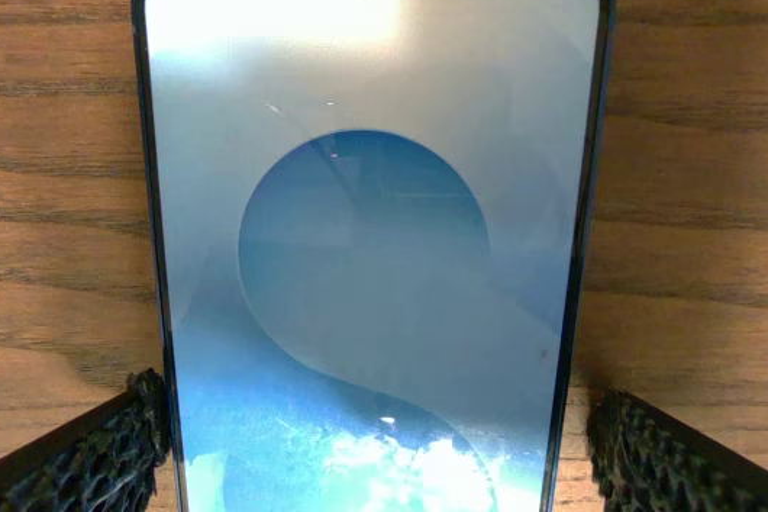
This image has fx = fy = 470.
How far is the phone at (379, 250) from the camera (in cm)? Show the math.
Physical size ≈ 7.5 cm
Endpoints: (155, 250), (583, 250)
Apparent size = 583 − 155 = 428 px
Distance = focal length × physical size ÷ apparent size = 470 × 7.5 ÷ 428 = 8.2 cm
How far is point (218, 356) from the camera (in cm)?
8.6
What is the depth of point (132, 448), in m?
0.089
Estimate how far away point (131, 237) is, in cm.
9.1
